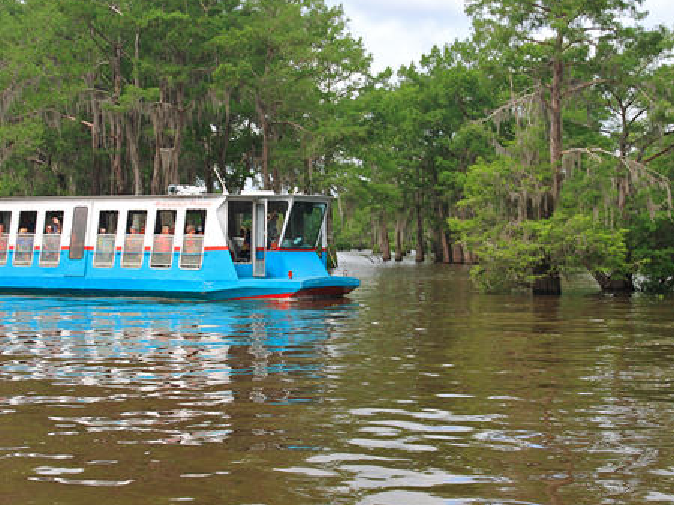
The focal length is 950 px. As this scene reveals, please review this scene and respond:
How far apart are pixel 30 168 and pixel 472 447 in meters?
50.9

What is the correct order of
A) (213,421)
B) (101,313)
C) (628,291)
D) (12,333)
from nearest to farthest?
(213,421) < (12,333) < (101,313) < (628,291)

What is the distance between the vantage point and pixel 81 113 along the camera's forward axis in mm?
52377

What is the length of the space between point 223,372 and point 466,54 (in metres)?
63.2

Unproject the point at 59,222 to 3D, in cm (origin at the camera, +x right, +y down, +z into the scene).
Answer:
(-865, -93, 2943)

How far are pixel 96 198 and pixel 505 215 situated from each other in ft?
43.9

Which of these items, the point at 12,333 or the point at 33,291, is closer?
the point at 12,333

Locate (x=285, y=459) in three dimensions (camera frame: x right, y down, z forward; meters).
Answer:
(-0.39, 1.55, 7.10)

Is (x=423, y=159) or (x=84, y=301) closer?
(x=84, y=301)

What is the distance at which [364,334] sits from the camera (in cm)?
1749

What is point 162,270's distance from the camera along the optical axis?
27.3 m

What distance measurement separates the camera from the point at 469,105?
7096 centimetres

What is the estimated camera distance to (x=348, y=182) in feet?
184

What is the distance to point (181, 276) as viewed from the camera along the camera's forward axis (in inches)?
1060

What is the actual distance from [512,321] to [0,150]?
3537cm

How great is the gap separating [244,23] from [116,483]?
4694cm

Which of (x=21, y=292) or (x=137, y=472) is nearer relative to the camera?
(x=137, y=472)

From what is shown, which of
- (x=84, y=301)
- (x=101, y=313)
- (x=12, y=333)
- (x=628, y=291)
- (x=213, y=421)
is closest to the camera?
(x=213, y=421)

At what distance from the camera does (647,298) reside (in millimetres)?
29323

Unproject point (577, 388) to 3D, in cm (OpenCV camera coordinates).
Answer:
(272, 154, 1075)

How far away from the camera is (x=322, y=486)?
6.33 metres

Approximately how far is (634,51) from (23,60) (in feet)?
100

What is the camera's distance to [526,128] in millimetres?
31038
